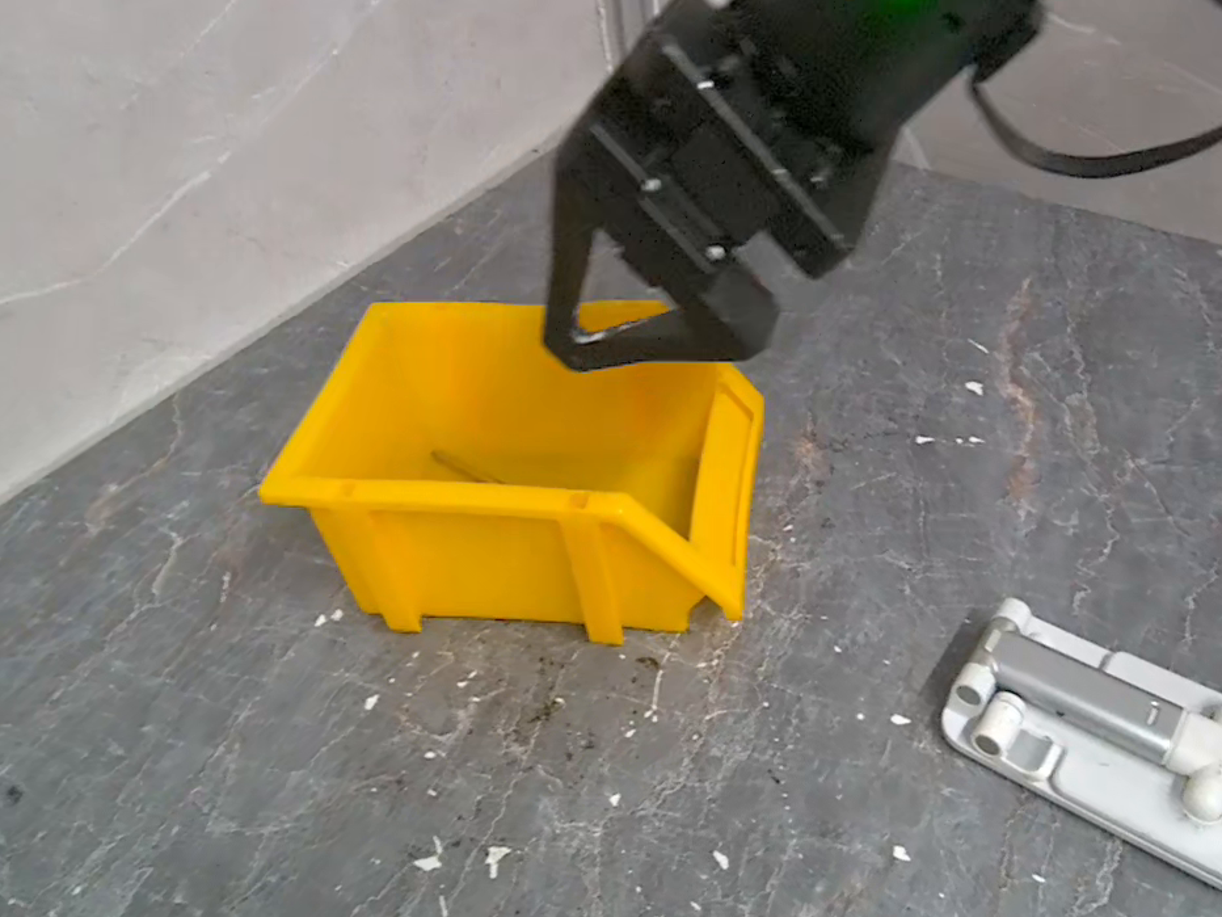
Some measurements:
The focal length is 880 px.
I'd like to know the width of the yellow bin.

13.0cm.

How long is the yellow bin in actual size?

18.8cm.

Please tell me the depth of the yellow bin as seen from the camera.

30.9cm.

